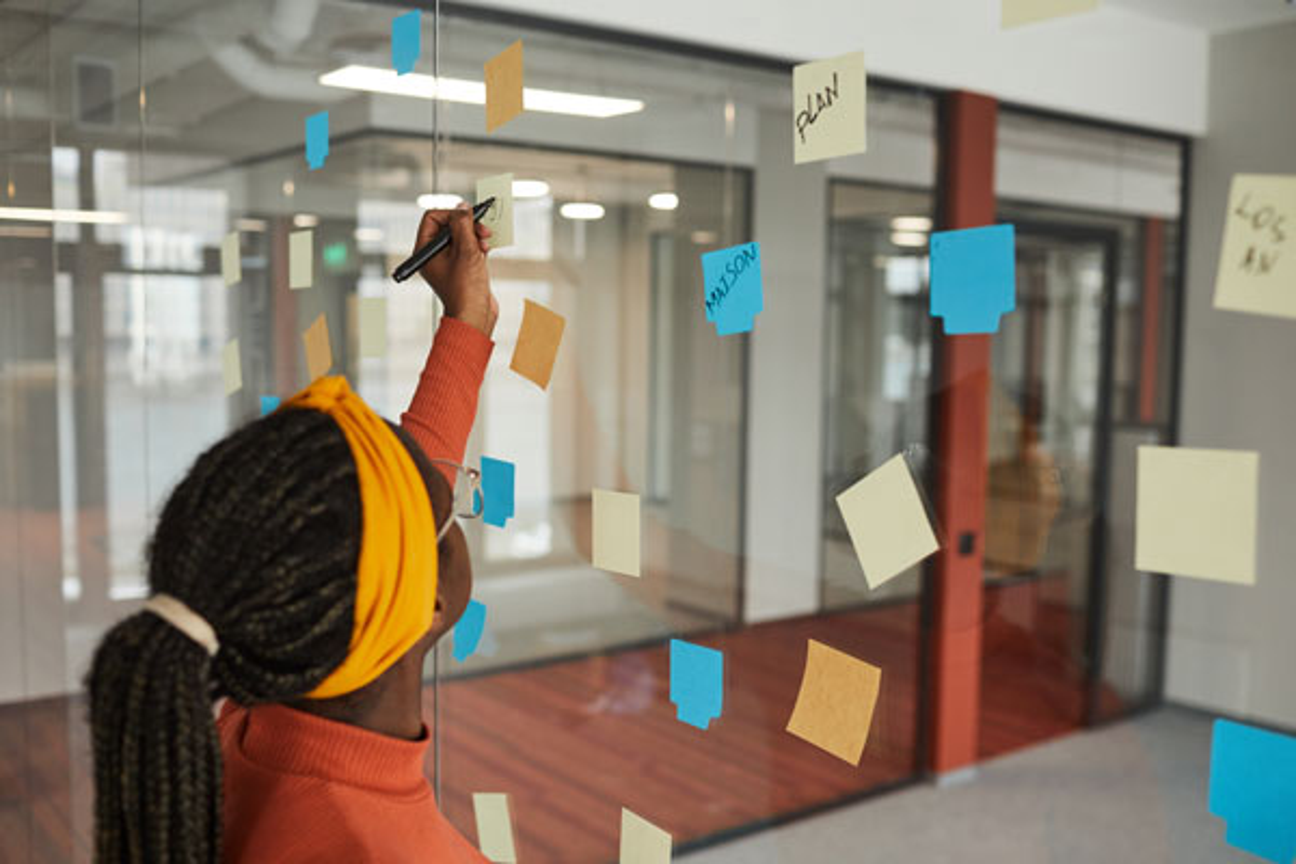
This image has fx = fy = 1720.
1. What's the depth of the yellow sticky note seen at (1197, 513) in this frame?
Its depth is about 97.2 cm.
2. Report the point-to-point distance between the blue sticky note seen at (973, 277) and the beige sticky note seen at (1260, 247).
About 19.6 cm, straight-line.
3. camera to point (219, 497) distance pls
Looks like 110.7 cm.
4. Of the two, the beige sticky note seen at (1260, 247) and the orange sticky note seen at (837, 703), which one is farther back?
It would be the orange sticky note.
